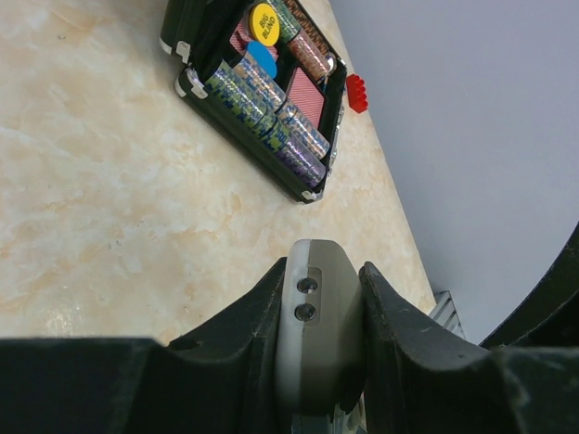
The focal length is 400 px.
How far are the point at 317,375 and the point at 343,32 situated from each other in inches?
34.65

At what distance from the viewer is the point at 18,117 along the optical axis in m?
0.30

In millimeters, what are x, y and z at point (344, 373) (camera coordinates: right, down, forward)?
(13, 36, 91)

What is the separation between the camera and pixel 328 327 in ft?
0.31

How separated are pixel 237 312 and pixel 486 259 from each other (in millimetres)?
771

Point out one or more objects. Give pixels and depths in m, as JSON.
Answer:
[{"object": "remote control", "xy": [319, 321], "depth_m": 0.096}]

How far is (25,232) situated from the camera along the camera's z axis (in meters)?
0.28

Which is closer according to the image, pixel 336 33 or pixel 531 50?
pixel 531 50

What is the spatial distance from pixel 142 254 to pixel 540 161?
662 millimetres

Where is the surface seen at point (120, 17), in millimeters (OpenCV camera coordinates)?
(-158, -187, 389)

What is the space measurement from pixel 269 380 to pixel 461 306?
32.11 inches

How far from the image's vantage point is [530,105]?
0.66 metres

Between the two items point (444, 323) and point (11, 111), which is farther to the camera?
point (444, 323)

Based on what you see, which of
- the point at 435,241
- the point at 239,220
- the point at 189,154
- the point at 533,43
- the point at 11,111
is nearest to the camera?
the point at 11,111

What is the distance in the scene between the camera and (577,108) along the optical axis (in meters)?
0.62

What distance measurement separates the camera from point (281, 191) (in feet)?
1.63

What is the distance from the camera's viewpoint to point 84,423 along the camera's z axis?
31 millimetres

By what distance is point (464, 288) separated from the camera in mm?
792
